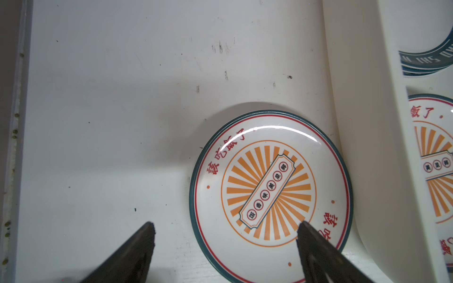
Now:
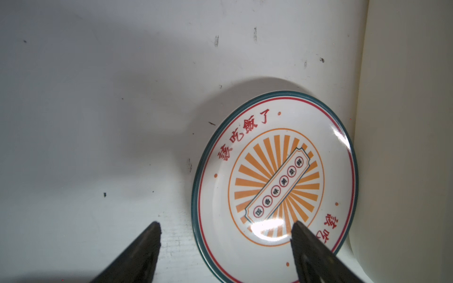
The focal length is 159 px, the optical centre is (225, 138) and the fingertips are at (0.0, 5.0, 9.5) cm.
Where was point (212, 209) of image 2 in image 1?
[209, 215]
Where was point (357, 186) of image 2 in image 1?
[350, 181]
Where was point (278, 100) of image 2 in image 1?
[250, 119]
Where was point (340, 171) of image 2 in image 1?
[329, 170]
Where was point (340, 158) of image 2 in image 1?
[325, 157]
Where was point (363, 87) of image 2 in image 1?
[336, 89]
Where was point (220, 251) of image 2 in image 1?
[222, 252]
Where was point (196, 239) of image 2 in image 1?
[198, 241]
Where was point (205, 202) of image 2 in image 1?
[201, 209]
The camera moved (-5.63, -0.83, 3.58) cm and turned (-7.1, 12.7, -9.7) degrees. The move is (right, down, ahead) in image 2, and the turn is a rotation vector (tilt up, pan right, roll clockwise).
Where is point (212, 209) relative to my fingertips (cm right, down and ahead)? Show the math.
Same point in image 1: (209, 215)
Lens distortion: small
Without the rotation = (209, 215) rotated by (7.1, -12.7, 9.7) degrees = (162, 189)
Shift in x = 162 − 212 = -50 px
Pixels from centre = 162 − 225 = -63 px
Depth = (focal length × move right − pixels from centre × move ahead) / shift = (159 × (-5.63) − (-63) × 3.58) / (-50) = (-895.17 − (-225.54)) / (-50) = -669.63 / (-50) = 13.4 cm
Right of the camera ≈ -1.1 cm
Down from the camera ≈ 5.6 cm
Offset = (right, down, depth) − fingertips = (-1.1, 5.6, 13.4) − (0.0, 5.0, 9.5) = (-1.1, 0.6, 3.9) cm
Would the fingertips close on that exact spot? no
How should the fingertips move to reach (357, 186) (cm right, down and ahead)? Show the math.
Same point in image 1: (350, 181)
Lens distortion: small
Without the rotation = (350, 181) rotated by (7.1, -12.7, 9.7) degrees = (293, 171)
Shift in x = 293 − 357 = -64 px
Pixels from centre = 293 − 225 = 68 px
Depth = (focal length × move right − pixels from centre × move ahead) / shift = (159 × (-5.63) − 68 × 3.58) / (-64) = (-895.17 − 243.44) / (-64) = -1138.61 / (-64) = 17.8 cm
Right of the camera ≈ 14.8 cm
Down from the camera ≈ 5.1 cm
Offset = (right, down, depth) − fingertips = (14.8, 5.1, 17.8) − (0.0, 5.0, 9.5) = (14.8, 0.1, 8.3) cm
Would the fingertips close on that exact spot? no
